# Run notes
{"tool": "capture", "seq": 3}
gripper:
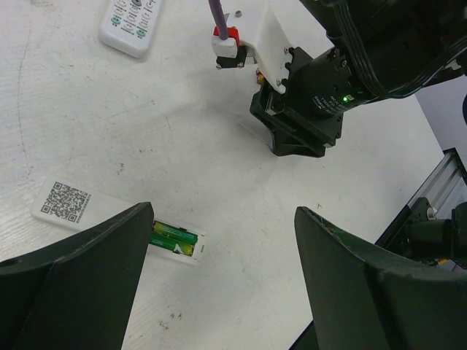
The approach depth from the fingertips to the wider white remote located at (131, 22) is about 9 in.
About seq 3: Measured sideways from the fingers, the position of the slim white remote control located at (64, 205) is 5 in to the left.
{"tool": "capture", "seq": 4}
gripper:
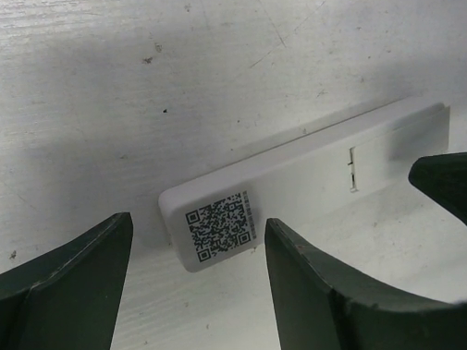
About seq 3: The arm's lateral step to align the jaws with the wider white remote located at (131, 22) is 4 in to the left.
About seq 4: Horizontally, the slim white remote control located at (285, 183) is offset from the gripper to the right.
